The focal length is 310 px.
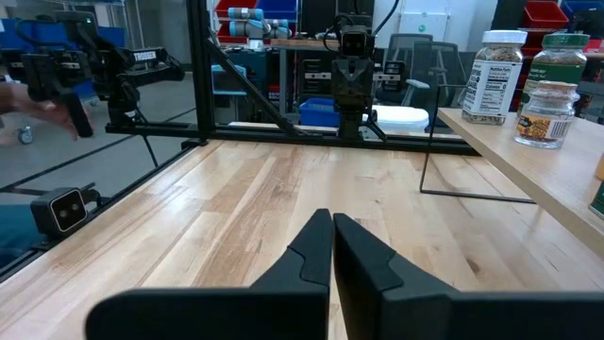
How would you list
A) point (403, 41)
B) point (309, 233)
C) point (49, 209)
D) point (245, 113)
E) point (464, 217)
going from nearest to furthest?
point (309, 233)
point (49, 209)
point (464, 217)
point (245, 113)
point (403, 41)

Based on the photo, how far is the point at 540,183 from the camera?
221 millimetres

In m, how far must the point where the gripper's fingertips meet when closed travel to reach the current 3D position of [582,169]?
0.26

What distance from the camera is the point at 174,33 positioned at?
4.55 metres

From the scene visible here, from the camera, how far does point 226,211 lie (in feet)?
1.51

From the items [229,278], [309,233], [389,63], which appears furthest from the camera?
[389,63]

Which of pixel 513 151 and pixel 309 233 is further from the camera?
pixel 513 151

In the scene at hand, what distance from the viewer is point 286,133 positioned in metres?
0.77

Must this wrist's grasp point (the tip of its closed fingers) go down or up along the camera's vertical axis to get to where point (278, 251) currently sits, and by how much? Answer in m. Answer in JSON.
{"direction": "down", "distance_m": 0.079}

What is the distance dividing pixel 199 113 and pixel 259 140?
0.16 meters

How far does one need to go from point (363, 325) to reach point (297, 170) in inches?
21.37

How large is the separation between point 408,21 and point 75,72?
4.60 meters

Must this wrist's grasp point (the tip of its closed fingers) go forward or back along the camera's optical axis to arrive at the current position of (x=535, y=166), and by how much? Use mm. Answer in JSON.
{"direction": "forward", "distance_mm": 144}

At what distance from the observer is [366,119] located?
793 millimetres

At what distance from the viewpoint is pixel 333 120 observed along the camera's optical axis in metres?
2.07

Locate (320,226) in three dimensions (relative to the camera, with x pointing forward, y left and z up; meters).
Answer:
(0.091, -0.005, -0.016)

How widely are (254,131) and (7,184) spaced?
245.5cm

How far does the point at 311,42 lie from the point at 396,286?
2.55 metres

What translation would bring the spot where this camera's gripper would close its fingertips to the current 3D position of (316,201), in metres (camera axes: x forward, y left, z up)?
(0.387, -0.011, -0.029)

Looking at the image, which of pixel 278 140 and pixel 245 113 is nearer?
pixel 278 140

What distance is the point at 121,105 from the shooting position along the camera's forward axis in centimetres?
78.6

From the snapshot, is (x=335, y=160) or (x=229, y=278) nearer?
(x=229, y=278)

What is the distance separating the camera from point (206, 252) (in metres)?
0.37

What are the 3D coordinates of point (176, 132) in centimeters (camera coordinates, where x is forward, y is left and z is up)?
(79.3, 32.9, 10.3)

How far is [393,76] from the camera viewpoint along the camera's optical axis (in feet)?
1.82

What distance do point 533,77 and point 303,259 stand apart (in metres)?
0.48

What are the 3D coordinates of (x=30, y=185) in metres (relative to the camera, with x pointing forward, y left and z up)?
(2.200, 1.982, -0.095)
